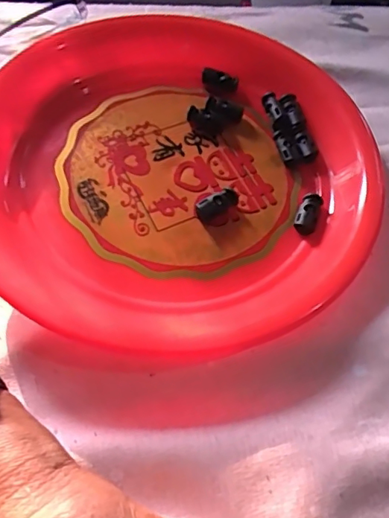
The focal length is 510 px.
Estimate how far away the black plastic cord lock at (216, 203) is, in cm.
31.8
